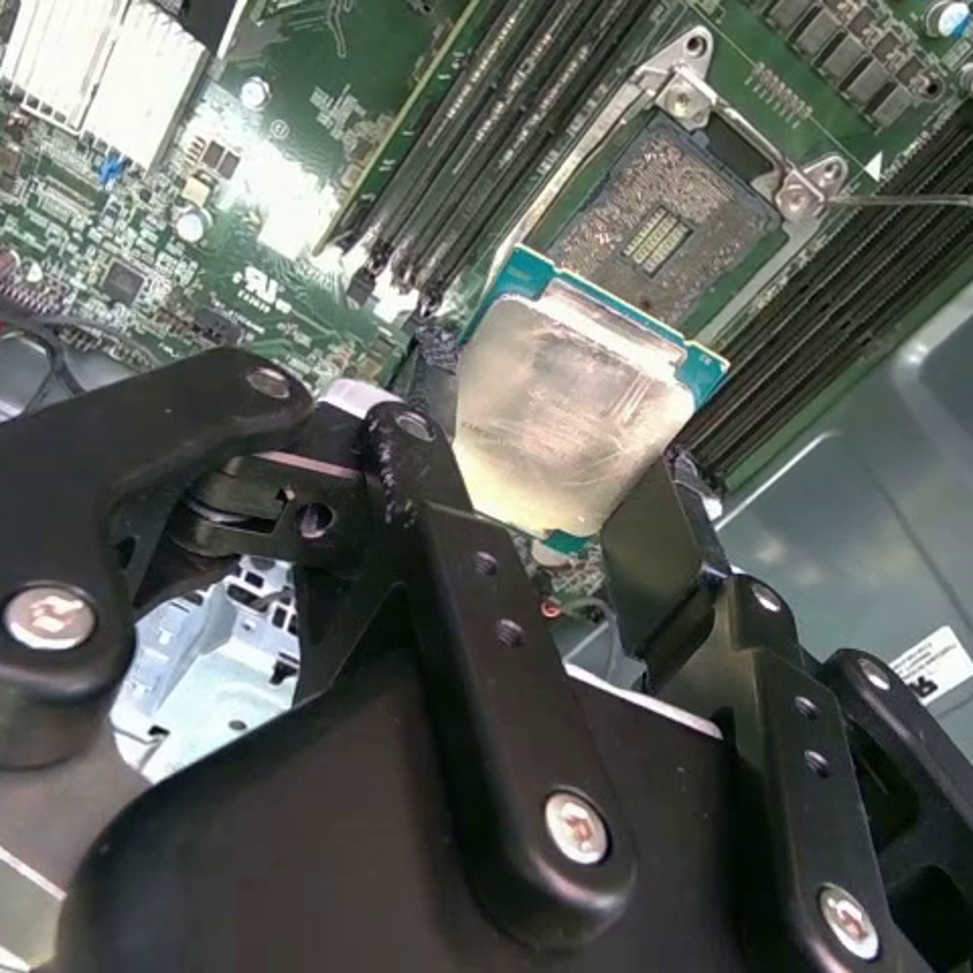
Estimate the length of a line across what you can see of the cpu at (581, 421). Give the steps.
True span ≈ 4.1 cm
Endpoints: (461, 351), (650, 462)
Span in pixels = √((650 - 461)² + (462 - 351)²) = 219 px
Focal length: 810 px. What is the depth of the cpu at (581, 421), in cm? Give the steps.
Distance = focal length × true span / span in pixels = 810 × 4.1 / 219 = 15.2 cm
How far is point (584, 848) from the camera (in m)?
0.061
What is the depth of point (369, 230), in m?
0.247
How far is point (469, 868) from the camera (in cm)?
6.1
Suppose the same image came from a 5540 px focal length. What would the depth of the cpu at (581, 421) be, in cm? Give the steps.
Distance = focal length × true span / span in pixels = 5540 × 4.1 / 219 = 103.7 cm
